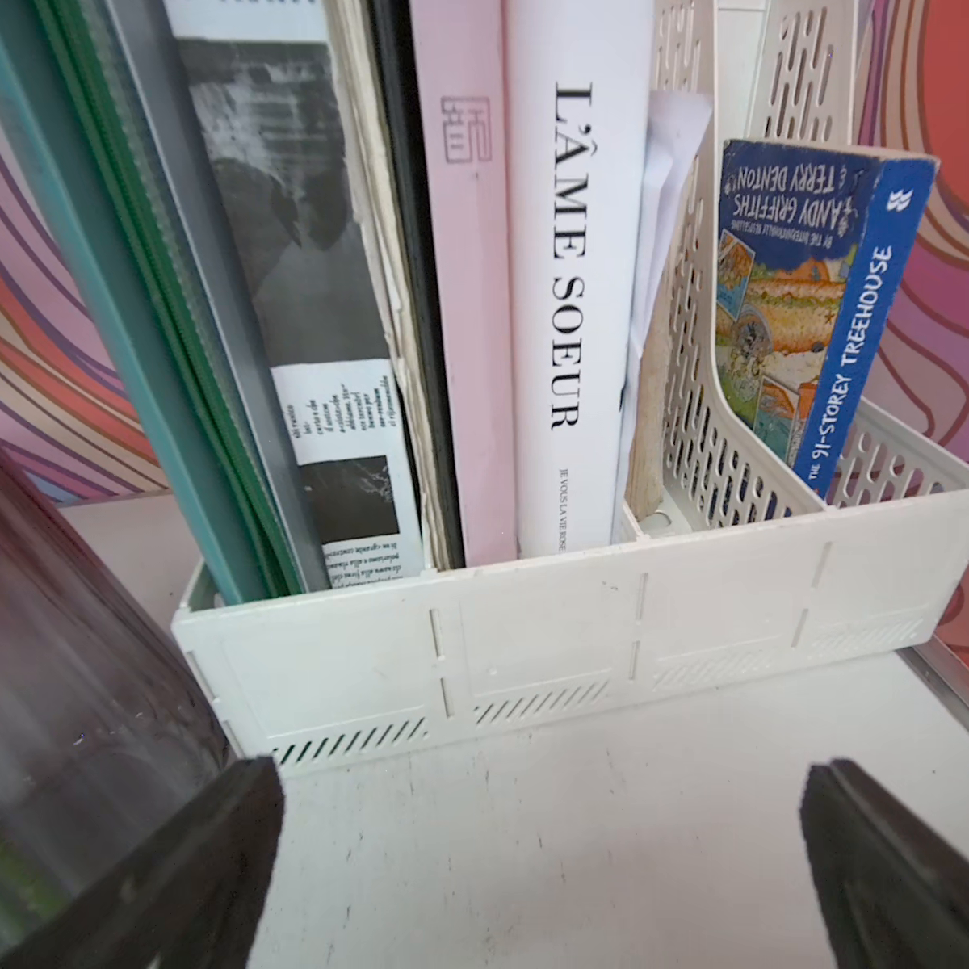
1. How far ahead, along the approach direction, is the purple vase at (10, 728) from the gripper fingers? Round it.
4 cm
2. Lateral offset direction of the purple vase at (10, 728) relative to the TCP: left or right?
Left
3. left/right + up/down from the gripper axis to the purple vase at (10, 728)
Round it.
15 cm left, then 3 cm down
